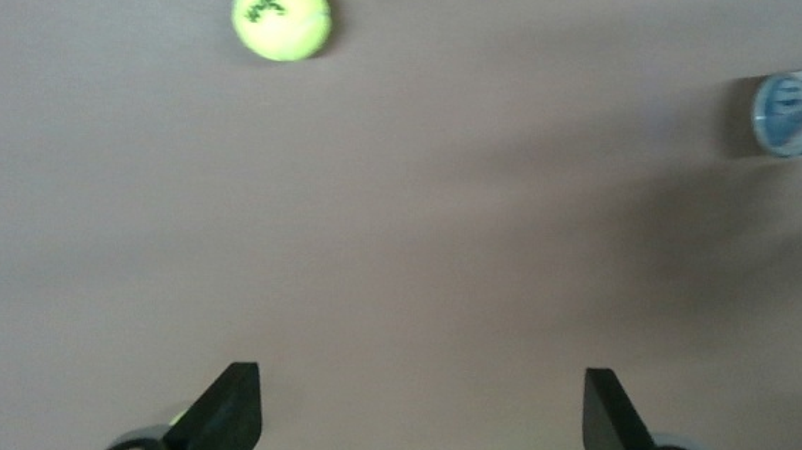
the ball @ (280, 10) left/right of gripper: left
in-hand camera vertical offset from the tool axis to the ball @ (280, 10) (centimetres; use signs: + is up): +17.2
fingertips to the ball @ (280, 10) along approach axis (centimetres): 25.0
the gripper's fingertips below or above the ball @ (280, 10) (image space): below
